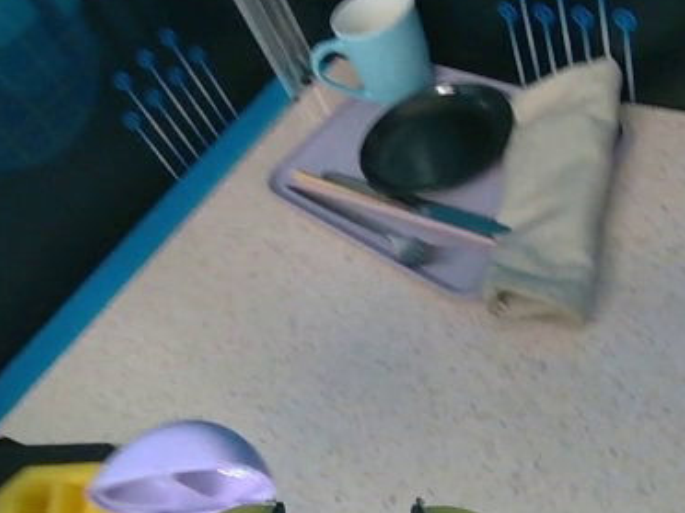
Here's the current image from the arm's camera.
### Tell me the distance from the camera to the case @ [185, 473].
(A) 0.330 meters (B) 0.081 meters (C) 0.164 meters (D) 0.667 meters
(C) 0.164 meters

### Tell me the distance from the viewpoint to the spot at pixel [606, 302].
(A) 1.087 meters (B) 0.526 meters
(B) 0.526 meters

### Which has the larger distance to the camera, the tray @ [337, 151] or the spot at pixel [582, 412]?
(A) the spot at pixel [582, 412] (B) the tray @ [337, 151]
(B) the tray @ [337, 151]

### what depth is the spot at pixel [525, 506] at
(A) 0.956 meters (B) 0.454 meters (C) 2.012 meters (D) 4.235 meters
(B) 0.454 meters

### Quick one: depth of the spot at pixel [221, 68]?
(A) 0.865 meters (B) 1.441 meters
(A) 0.865 meters

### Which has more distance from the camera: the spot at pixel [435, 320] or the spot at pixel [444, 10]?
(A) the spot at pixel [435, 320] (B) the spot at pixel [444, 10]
(B) the spot at pixel [444, 10]

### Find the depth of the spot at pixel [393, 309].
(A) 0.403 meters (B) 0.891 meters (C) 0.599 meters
(C) 0.599 meters

